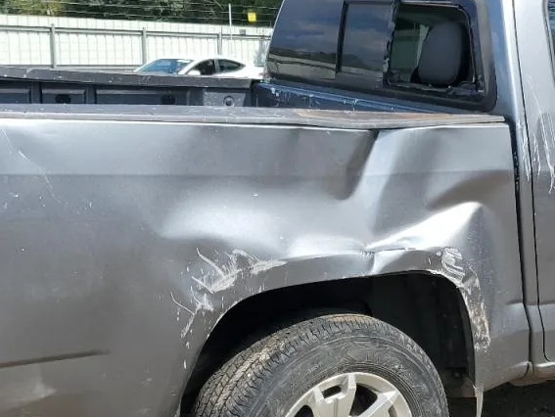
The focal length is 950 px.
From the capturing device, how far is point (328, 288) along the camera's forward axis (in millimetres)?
3111

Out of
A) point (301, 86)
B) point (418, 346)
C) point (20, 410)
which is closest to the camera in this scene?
point (20, 410)

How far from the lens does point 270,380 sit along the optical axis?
9.11 feet

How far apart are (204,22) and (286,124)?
4090 centimetres

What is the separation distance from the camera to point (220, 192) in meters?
2.69

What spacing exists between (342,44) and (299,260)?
1.65 m

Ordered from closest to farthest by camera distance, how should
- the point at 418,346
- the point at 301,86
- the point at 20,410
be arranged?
the point at 20,410 < the point at 418,346 < the point at 301,86

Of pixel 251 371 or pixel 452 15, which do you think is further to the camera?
pixel 452 15

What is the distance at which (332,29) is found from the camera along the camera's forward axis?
13.9 ft

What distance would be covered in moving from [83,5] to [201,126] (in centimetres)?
4425

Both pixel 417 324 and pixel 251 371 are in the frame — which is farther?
pixel 417 324

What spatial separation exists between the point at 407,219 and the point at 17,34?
22.9m

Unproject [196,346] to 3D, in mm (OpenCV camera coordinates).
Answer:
(-227, 392, 2741)

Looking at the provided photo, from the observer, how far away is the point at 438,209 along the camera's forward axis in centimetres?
302

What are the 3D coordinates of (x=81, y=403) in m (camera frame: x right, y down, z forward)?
(-0.53, 0.53, 2.66)

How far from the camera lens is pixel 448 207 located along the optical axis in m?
3.03

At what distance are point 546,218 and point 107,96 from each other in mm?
2378

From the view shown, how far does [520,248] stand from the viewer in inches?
125

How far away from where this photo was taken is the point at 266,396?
2768mm

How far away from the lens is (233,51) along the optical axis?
27607mm

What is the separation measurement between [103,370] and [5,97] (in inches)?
87.0

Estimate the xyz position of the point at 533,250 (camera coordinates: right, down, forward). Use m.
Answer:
(0.88, 0.14, 3.20)

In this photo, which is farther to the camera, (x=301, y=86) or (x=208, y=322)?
(x=301, y=86)
